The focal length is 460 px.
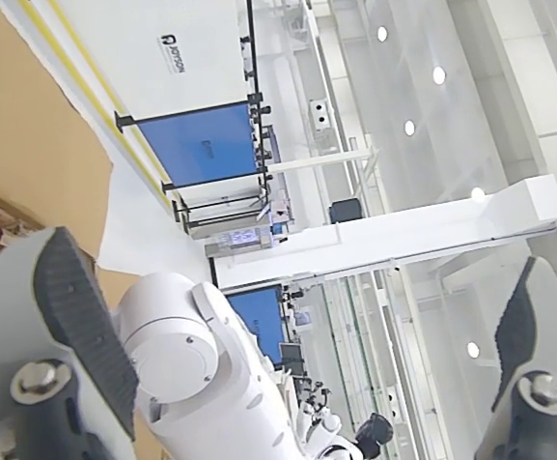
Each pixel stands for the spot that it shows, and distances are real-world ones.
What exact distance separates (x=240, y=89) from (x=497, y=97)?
376.6 cm

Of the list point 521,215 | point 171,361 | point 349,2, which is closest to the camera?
point 171,361

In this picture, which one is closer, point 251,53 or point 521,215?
point 251,53

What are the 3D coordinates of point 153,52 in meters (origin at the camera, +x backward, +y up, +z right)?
(-2.950, 1.115, -0.788)

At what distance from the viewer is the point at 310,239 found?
6.044 metres

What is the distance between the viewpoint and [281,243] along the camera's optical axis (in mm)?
6070

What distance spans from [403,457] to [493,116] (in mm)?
5188

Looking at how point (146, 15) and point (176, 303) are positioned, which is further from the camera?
point (146, 15)

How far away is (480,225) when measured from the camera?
556.8 cm

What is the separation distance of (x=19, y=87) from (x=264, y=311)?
6.145m

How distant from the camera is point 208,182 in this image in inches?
185.71

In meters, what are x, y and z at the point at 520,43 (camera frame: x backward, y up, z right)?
(-5.092, 2.116, 2.746)

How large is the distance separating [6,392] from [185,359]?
0.286 meters

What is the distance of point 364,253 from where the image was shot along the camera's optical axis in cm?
589.0

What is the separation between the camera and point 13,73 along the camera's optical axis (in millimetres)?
357

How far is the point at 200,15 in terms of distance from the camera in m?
2.732

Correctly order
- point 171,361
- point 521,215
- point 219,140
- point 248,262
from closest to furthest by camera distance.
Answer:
point 171,361 < point 219,140 < point 521,215 < point 248,262

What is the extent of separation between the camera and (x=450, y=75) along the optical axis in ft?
20.250

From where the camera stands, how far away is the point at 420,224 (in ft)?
18.965

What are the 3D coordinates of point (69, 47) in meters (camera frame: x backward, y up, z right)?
(-2.752, 1.067, -1.229)

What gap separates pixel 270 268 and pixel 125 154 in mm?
2742

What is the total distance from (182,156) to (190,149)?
0.387 ft
